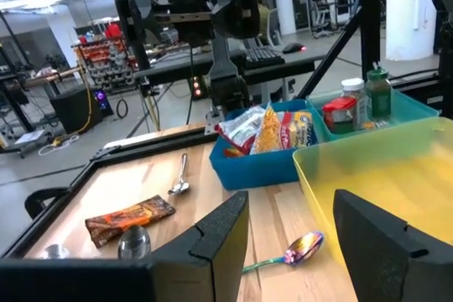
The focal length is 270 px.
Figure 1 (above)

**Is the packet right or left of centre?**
left

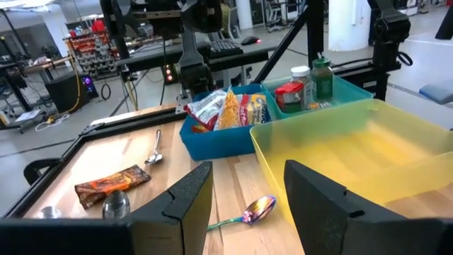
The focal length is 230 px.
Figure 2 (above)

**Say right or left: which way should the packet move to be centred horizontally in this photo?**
right

